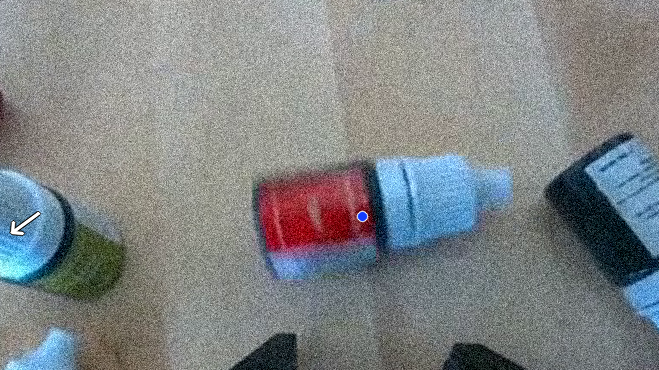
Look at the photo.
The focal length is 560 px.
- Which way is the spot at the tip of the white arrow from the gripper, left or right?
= left
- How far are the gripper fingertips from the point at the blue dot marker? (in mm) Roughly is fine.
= 29
